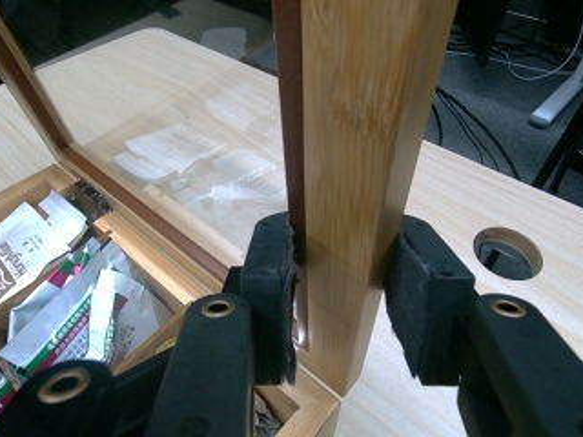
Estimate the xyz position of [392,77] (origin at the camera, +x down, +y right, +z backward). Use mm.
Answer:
(-21, 15, -59)

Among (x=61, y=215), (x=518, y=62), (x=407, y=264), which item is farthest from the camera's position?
(x=518, y=62)

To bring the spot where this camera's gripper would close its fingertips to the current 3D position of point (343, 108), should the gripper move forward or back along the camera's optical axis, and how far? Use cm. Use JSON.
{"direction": "back", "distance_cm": 4.6}

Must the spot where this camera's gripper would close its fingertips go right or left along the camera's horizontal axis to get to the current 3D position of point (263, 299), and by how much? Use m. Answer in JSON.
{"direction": "left", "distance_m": 0.017}

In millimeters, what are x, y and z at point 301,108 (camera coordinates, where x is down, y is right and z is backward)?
(-20, 2, -72)

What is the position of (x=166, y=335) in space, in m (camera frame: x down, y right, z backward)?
(0.054, -0.057, -0.182)

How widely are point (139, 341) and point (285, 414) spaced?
77 mm

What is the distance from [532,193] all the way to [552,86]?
5.238 feet

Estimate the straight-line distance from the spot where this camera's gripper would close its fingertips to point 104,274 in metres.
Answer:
0.127

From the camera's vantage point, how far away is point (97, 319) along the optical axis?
17.8 cm

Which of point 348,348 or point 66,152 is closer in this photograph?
point 348,348

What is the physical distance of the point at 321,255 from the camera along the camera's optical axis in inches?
3.64

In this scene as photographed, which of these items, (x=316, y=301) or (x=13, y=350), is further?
(x=13, y=350)

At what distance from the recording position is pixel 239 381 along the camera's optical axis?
0.053m

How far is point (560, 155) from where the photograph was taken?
0.789 meters

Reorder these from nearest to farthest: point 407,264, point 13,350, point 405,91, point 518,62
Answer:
point 405,91, point 407,264, point 13,350, point 518,62

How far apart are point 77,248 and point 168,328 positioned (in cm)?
8.1

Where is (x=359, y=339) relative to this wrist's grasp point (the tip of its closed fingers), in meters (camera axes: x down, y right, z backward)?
(0.028, 0.007, 0.000)

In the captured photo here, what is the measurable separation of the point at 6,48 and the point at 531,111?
1.674 meters

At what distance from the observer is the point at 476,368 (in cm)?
6.9

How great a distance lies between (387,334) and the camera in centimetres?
25.4

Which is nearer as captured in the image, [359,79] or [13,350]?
[359,79]

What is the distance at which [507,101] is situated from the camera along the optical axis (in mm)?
1518

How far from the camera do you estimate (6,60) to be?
21.0cm

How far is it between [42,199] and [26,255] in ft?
0.154

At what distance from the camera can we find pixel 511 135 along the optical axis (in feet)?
4.501
